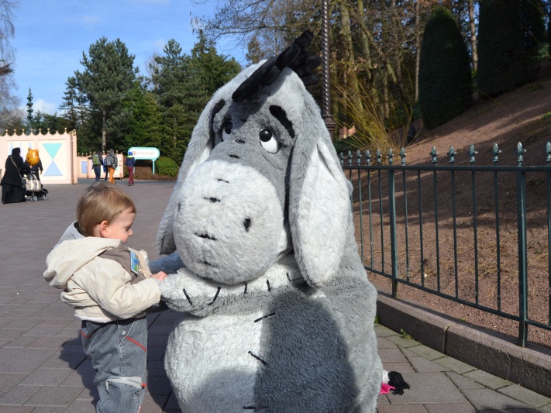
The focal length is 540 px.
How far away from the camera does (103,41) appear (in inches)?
2162

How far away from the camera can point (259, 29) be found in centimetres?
1464

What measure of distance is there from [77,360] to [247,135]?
2472mm

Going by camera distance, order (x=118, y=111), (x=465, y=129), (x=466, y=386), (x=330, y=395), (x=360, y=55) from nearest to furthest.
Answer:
(x=330, y=395), (x=466, y=386), (x=465, y=129), (x=360, y=55), (x=118, y=111)

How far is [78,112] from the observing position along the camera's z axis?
198ft

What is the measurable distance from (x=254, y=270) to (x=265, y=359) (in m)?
0.37

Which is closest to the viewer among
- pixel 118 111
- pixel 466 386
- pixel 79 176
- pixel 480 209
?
pixel 466 386

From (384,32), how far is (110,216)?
16.4 meters

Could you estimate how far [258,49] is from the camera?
54.0ft

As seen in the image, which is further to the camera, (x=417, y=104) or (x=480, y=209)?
(x=417, y=104)

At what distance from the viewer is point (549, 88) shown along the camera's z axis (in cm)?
1171

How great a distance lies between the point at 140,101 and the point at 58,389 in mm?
50770

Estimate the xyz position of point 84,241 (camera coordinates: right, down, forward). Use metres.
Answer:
(-0.84, 0.15, 2.36)

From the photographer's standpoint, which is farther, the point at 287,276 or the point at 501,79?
the point at 501,79

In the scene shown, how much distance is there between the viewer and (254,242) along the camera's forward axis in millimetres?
2075

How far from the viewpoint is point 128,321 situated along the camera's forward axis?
2519 mm

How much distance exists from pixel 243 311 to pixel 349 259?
54 centimetres

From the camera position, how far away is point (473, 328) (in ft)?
12.7

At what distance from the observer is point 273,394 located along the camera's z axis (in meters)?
2.12

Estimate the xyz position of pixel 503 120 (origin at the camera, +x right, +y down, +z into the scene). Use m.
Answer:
(4.57, -1.73, 10.92)

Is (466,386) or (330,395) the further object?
(466,386)

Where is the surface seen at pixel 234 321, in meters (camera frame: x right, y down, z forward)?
(-0.17, 0.49, 2.28)

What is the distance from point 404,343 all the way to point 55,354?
2.67 metres
